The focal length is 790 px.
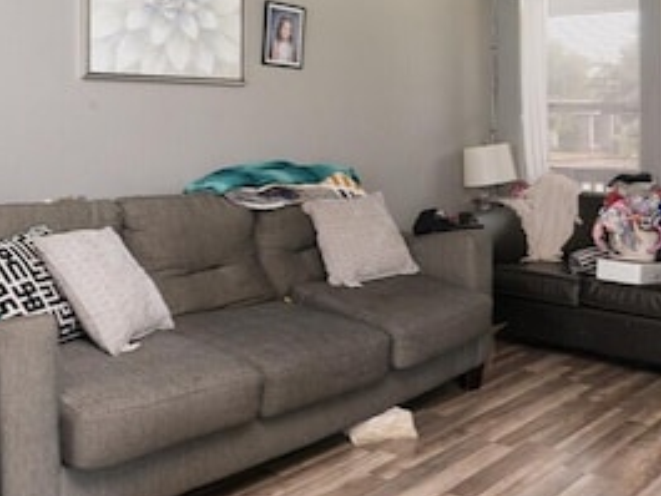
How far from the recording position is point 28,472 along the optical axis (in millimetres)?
2184

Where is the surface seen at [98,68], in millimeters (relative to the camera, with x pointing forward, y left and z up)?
(3173, 902, 719)

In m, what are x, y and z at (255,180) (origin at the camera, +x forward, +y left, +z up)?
(3.62, 0.33, 0.32)

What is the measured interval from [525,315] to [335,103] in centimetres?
148

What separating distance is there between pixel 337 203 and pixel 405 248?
0.37 m

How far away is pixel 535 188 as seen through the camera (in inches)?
173

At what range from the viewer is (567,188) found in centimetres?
433

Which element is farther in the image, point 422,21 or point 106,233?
point 422,21

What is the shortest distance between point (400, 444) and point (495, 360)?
1.19 meters

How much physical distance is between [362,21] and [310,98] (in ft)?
1.87

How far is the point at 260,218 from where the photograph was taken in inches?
135

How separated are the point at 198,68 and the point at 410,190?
1.55 metres

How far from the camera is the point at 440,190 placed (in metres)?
4.74

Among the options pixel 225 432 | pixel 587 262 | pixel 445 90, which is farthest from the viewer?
pixel 445 90

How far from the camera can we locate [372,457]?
298 cm

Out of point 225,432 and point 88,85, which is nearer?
point 225,432

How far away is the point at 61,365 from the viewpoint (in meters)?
2.45

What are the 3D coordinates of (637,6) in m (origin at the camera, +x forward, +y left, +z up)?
(4.34, -1.80, 1.42)

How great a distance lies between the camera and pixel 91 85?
3189 mm

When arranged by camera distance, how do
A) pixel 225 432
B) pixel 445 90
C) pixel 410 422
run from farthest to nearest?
pixel 445 90, pixel 410 422, pixel 225 432

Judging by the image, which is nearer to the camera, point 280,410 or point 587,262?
point 280,410

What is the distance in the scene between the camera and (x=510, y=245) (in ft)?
13.9

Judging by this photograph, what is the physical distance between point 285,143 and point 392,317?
4.13ft
